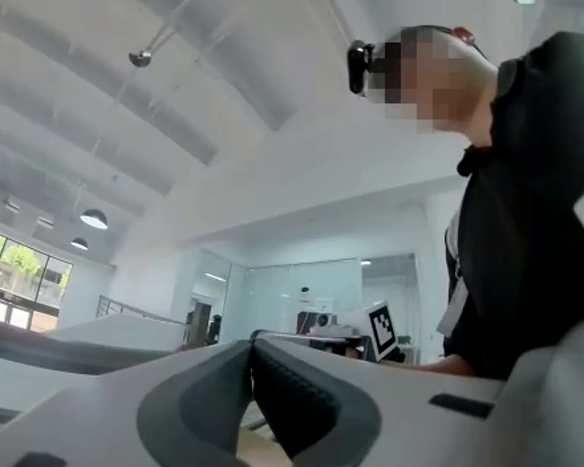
The distance from the camera to point 283,206 is 6.6 feet.
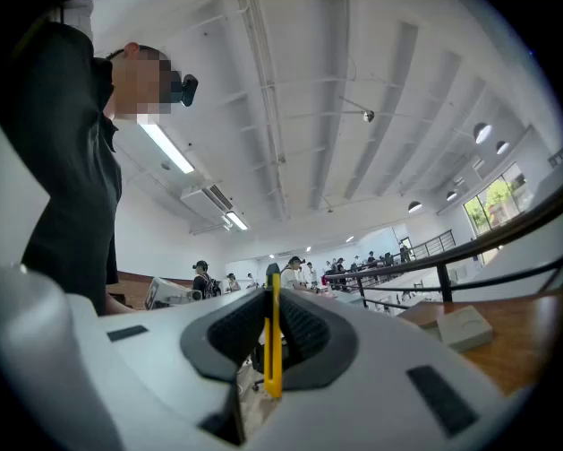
The distance from the camera to point 341,198 is 16.0 feet.
